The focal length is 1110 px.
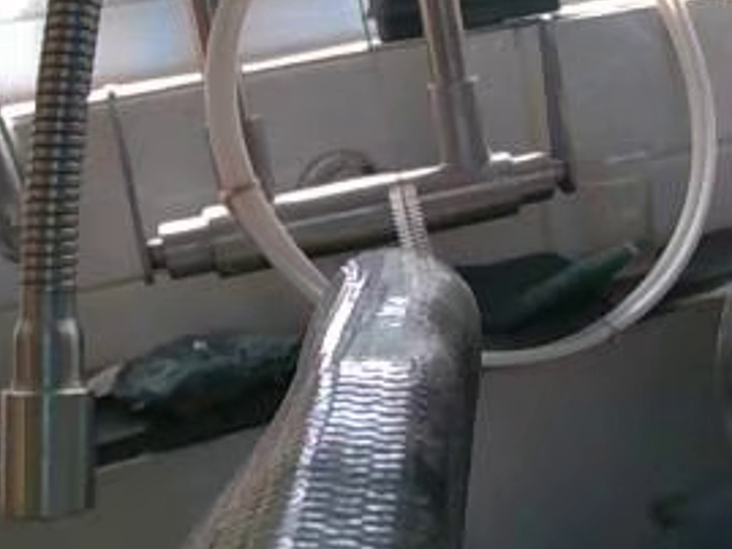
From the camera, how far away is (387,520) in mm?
64

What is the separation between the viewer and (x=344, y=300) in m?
0.091

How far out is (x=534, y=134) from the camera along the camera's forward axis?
0.482 m

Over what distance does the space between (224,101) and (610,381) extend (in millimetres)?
207

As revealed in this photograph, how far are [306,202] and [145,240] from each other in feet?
0.218

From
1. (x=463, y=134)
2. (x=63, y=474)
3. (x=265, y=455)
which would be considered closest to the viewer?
(x=265, y=455)

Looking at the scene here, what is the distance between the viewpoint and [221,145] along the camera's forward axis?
0.436 meters

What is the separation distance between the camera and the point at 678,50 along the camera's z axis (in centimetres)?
50.4

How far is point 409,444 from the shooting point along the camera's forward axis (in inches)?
2.76

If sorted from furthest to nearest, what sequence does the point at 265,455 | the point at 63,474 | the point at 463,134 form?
the point at 463,134 > the point at 63,474 > the point at 265,455

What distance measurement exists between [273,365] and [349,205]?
7.3cm

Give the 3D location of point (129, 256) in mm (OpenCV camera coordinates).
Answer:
(-96, -7, 463)

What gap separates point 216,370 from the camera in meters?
0.446

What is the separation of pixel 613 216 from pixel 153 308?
209 millimetres

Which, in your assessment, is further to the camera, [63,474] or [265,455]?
[63,474]

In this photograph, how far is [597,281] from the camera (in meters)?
0.466

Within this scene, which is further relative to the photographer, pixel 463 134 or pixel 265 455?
pixel 463 134

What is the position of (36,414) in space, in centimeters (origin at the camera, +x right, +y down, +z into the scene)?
(-8.3, 3.6, 29.0)

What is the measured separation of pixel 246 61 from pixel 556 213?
15.6cm

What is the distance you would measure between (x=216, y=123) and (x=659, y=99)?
21.5cm

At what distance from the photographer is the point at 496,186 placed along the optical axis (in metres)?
0.461

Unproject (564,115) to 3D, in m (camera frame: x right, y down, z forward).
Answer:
(0.091, -0.072, 0.482)
